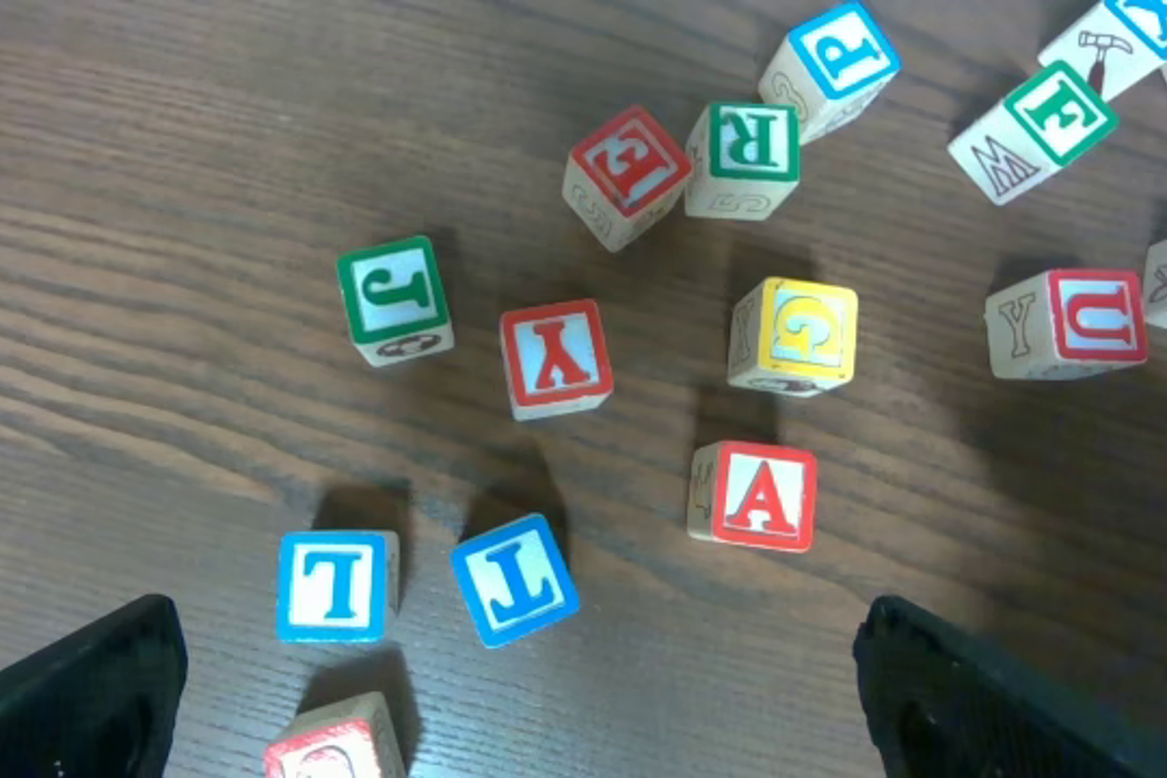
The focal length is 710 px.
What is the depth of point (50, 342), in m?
0.241
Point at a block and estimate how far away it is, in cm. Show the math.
Pixel: (506, 562)
Edge pixels: (493, 532), (535, 629)
Size in pixels = √((535 − 493)² + (629 − 532)²) = 106 px
Real size ≈ 3.0 cm
Distance from the camera = focal length × real size ÷ size in pixels = 710 × 3.0 ÷ 106 = 20.1 cm
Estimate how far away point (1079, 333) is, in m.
0.219
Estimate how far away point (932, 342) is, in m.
0.248
